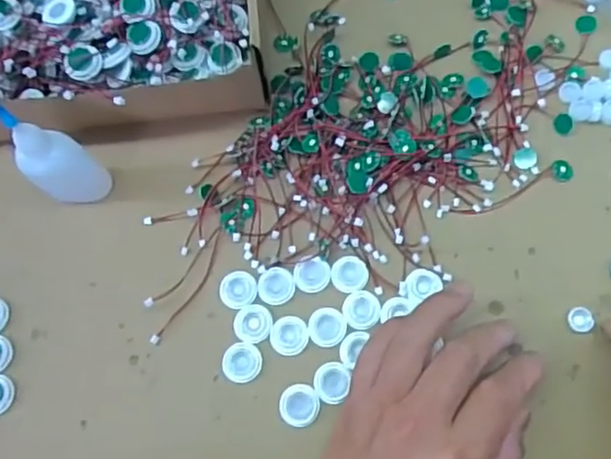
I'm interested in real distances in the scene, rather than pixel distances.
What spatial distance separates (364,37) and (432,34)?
0.160 ft

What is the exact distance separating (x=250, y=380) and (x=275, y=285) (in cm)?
5.8

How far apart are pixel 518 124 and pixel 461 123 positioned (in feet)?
0.126

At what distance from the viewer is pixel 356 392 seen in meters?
0.339

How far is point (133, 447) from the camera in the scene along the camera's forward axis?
0.377m

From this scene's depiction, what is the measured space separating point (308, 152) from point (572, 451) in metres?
0.237

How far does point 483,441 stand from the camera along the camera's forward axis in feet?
0.985

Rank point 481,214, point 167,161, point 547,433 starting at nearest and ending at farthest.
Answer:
point 547,433 → point 481,214 → point 167,161

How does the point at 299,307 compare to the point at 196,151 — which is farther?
the point at 196,151

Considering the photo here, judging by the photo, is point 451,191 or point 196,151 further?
point 196,151

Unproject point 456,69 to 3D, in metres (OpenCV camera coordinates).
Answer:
(0.106, -0.112, 0.423)

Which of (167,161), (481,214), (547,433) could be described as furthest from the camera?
(167,161)

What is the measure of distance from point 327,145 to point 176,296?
13.5cm

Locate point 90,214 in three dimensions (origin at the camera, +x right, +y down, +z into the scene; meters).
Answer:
(-0.139, -0.011, 0.417)

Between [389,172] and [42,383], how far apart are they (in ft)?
0.803

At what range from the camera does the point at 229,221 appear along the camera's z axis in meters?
0.405

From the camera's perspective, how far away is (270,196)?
1.332 ft

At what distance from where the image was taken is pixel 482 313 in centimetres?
38.0

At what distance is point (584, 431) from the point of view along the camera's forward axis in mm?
354

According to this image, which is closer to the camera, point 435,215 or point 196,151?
point 435,215

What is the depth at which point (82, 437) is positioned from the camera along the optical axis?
1.238 ft

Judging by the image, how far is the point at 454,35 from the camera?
43.2 cm

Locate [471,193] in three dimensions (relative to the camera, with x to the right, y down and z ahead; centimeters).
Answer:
(10.8, -2.3, 39.8)
